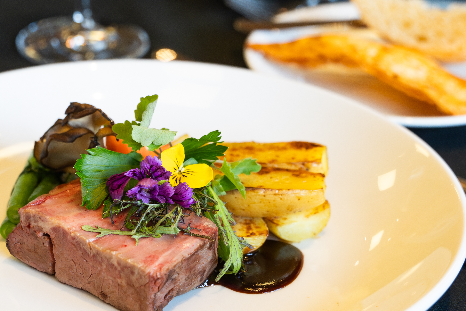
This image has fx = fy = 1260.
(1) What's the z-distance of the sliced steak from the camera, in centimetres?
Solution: about 50.5cm
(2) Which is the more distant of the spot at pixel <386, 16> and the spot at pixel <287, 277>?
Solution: the spot at pixel <386, 16>
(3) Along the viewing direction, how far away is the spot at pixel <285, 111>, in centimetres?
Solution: about 62.9cm
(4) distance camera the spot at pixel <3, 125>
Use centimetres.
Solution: about 62.0cm
